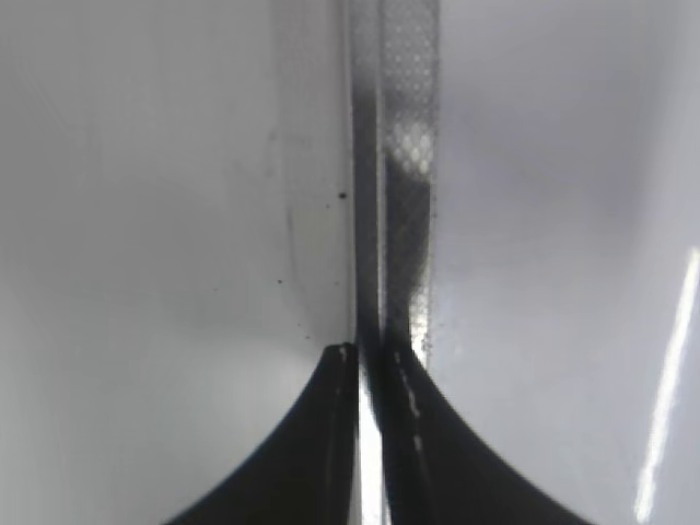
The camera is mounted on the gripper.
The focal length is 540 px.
1. Estimate depth: the silver frame strip seen at 396,164. Answer in cm.
11.2 centimetres.
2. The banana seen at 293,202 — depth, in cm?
There isn't a banana in this view.
